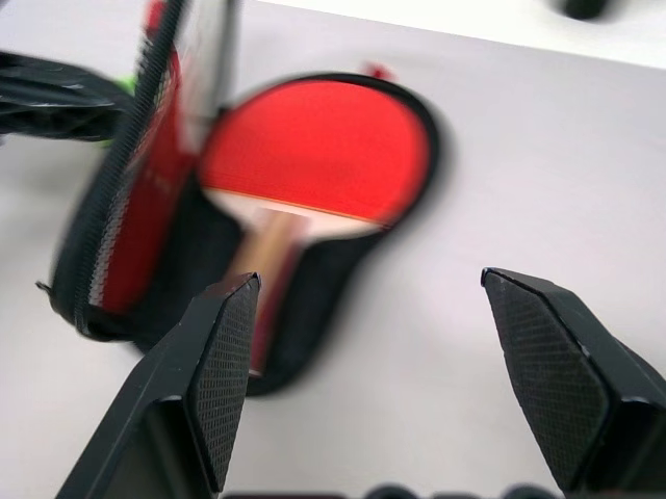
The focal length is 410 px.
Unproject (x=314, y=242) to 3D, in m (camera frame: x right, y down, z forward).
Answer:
(-0.007, -0.004, 0.236)

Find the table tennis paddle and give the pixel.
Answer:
(317, 145)

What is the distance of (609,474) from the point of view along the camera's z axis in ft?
0.21

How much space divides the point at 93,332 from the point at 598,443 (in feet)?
0.60

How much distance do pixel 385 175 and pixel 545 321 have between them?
0.20 meters

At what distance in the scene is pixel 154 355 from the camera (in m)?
0.07

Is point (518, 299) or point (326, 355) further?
point (326, 355)

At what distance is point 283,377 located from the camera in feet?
0.65

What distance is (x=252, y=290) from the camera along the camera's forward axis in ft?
0.33

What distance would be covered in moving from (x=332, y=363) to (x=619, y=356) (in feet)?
0.53

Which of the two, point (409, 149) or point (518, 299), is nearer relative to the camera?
point (518, 299)

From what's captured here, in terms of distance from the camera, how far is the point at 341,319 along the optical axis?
230 mm

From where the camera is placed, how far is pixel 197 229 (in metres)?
0.25

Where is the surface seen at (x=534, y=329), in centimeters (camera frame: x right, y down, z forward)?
(4.1, 1.6, 8.1)

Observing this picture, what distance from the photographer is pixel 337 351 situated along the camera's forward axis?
21.9 centimetres

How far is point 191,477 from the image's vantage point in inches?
2.64

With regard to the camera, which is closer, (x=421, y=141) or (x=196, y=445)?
(x=196, y=445)
